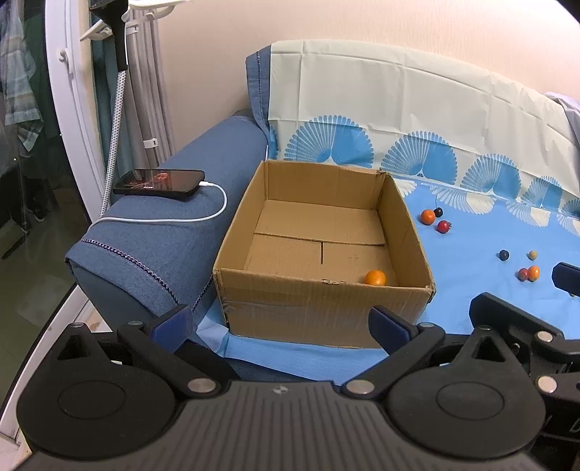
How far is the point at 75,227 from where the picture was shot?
3.304ft

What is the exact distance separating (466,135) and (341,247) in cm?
60.7

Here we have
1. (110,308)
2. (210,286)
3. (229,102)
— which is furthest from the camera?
(229,102)

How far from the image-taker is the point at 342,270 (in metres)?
0.464

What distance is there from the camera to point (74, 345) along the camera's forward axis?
0.071 m

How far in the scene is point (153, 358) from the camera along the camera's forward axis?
0.068m

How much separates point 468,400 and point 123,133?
98.4 centimetres

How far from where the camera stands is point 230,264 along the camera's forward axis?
379 mm

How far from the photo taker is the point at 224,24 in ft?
2.384

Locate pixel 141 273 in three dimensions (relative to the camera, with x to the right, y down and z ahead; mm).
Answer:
(-169, 38, 290)

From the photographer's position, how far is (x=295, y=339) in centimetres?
37.3

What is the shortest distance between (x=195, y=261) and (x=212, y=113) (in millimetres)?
824

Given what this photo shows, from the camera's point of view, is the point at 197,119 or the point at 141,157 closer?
the point at 141,157

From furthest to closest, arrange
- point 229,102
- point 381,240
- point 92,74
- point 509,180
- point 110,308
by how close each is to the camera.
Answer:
1. point 229,102
2. point 509,180
3. point 92,74
4. point 381,240
5. point 110,308

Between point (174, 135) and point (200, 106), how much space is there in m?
0.188

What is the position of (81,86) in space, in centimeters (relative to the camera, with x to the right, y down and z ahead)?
(-75.1, -58.1, 66.5)

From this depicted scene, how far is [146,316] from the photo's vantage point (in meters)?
0.293

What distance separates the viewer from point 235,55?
80.5cm

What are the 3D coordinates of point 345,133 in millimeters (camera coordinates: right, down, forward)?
(186, -321, 740)

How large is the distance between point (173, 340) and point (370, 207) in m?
0.564

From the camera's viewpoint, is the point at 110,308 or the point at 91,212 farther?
the point at 91,212

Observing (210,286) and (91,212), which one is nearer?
(210,286)

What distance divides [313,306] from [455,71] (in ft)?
2.691
